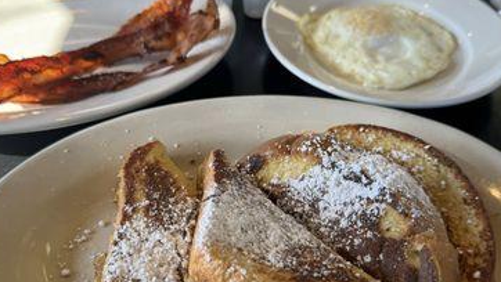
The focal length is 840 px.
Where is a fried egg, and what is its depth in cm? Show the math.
Pixel: (378, 44)
Edges: (302, 35), (453, 54)
Size in pixels = √((453 − 302)² + (54 − 35)²) = 152 px
Actual size ≈ 10.4 cm
Depth = focal length × actual size / size in pixels = 840 × 10.4 / 152 = 57.5 cm
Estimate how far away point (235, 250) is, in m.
0.40
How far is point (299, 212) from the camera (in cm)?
43.5
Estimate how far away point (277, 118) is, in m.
0.49
